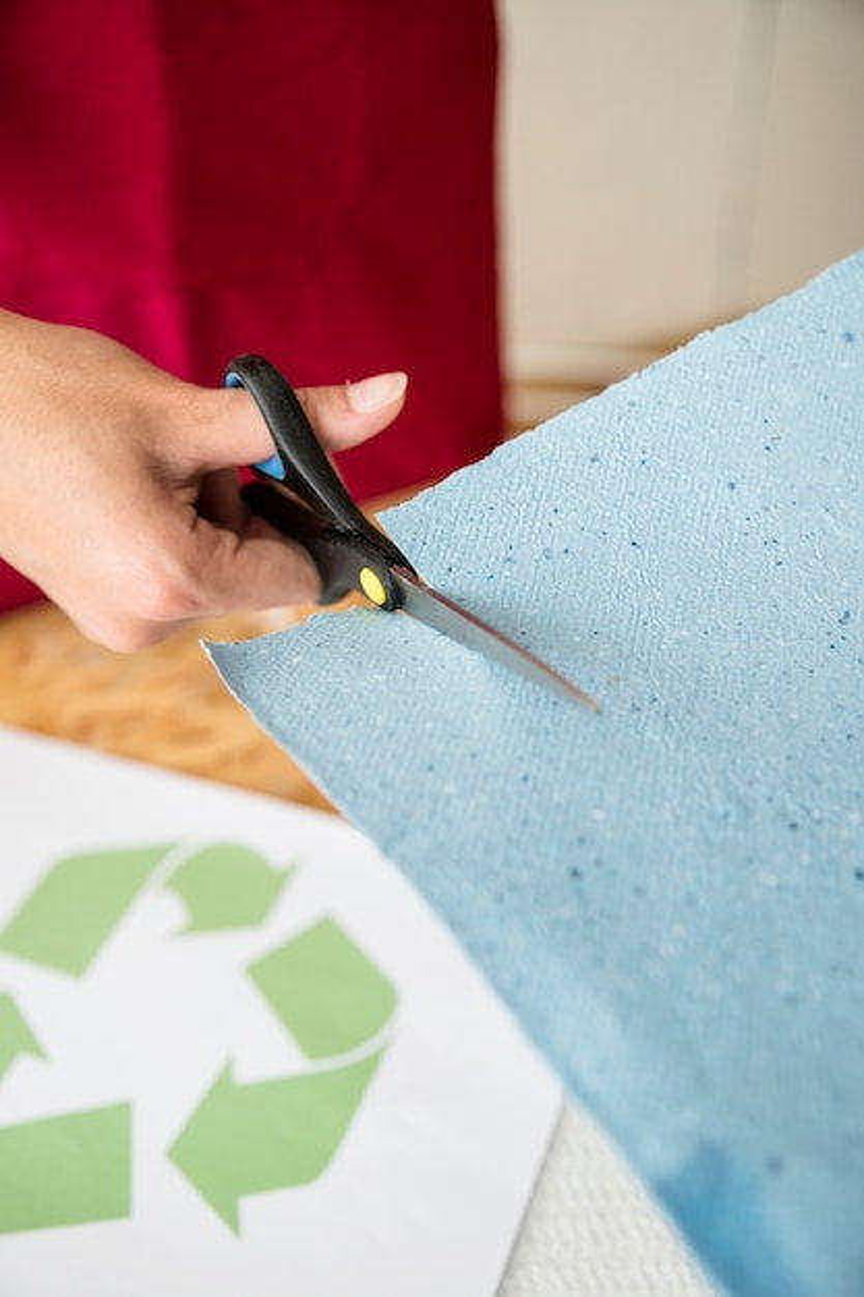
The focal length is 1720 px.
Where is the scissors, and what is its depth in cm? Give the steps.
Position in the image: (353, 533)
Endpoints: (224, 380), (589, 707)
Span in the image = sqrt((589 - 224)**2 + (707 - 380)**2) = 490 px
True span ~ 15.4 cm
Distance from the camera = focal length * true span / span in the image = 1720 * 15.4 / 490 = 54.1 cm
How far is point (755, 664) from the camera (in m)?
0.452
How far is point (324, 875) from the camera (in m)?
0.686
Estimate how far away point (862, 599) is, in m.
0.467
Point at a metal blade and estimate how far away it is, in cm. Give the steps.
Position in the image: (481, 637)
Endpoints: (392, 572), (599, 709)
Span in the image = sqrt((599 - 392)**2 + (709 - 572)**2) = 248 px
True span ~ 6.6 cm
Distance from the camera = focal length * true span / span in the image = 1720 * 6.6 / 248 = 45.8 cm
